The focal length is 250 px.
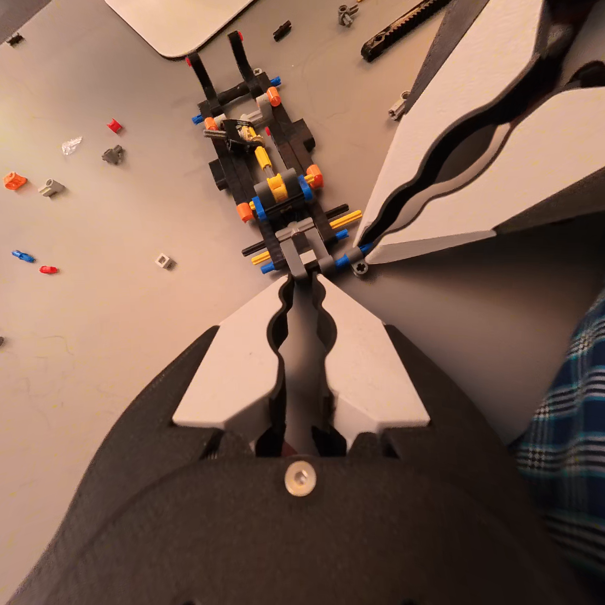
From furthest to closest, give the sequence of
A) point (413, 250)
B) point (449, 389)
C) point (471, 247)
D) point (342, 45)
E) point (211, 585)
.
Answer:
point (342, 45), point (471, 247), point (413, 250), point (449, 389), point (211, 585)

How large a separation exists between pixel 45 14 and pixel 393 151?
0.441 metres

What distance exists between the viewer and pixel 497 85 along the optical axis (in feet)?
0.266

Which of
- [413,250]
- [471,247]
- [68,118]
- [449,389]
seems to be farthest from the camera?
[68,118]

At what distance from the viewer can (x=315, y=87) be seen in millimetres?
187

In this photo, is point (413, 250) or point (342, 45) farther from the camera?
point (342, 45)

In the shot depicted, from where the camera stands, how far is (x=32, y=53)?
0.875 feet

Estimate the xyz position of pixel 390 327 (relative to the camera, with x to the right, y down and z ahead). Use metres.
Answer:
(0.032, 0.009, 0.093)

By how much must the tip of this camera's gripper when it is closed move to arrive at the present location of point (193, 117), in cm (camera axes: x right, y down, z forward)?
(-8.3, -12.5, 4.2)

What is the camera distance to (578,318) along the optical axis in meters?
0.124

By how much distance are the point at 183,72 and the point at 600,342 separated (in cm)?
31.8

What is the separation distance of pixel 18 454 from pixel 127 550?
20.9cm

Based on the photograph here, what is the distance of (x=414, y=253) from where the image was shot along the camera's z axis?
4.67 inches

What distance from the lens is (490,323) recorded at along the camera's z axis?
0.431 ft

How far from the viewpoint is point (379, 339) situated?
0.088m

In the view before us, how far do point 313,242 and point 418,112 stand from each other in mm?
74

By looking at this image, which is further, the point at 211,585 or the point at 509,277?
the point at 509,277

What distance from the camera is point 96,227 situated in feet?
0.646

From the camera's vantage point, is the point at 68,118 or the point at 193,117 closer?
the point at 193,117

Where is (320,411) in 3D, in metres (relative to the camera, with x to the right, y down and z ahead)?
(0.010, 0.059, 0.137)

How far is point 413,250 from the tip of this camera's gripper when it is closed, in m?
0.062

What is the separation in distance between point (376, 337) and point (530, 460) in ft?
0.298

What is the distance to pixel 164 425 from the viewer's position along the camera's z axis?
62 millimetres

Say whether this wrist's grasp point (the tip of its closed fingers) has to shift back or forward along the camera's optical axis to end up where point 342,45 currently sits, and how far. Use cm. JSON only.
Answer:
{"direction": "forward", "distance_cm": 3.8}

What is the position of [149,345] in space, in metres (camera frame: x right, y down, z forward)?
(-0.100, 0.028, 0.166)

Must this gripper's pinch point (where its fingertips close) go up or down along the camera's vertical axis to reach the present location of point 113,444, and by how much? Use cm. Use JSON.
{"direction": "down", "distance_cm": 4.8}

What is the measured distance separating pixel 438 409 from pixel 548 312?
11.0 cm
